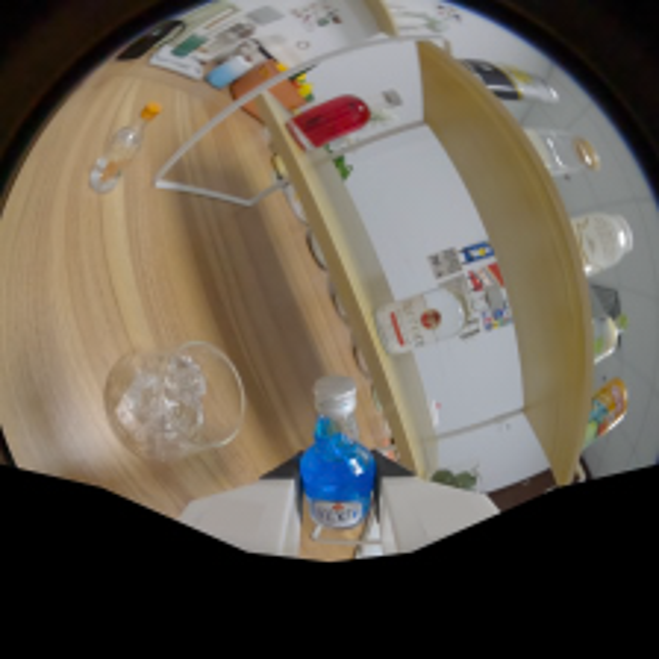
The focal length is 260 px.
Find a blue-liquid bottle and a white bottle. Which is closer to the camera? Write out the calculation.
Blue-liquid bottle: pixel (336, 472), depth ≈ 9.5 cm
White bottle: pixel (436, 313), depth ≈ 16.3 cm
Depths: 9.5 < 16.3
Closer to the camera: blue-liquid bottle
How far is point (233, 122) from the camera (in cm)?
40.4
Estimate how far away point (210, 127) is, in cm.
16.2
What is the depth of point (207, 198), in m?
0.287
